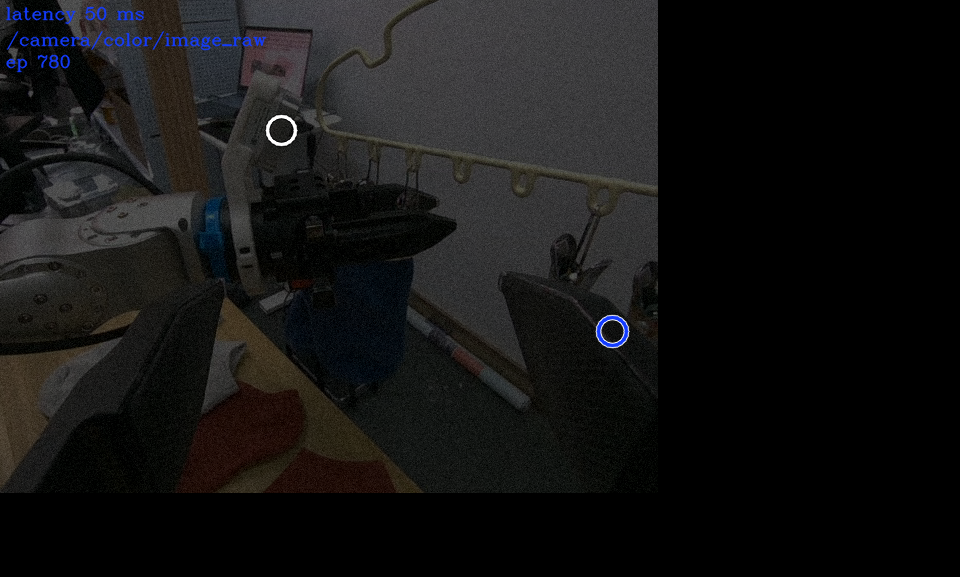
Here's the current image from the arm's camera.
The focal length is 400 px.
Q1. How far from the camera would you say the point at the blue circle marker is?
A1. About 7 centimeters

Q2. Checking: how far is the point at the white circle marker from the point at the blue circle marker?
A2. About 17 centimeters

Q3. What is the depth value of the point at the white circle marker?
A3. About 20 centimeters

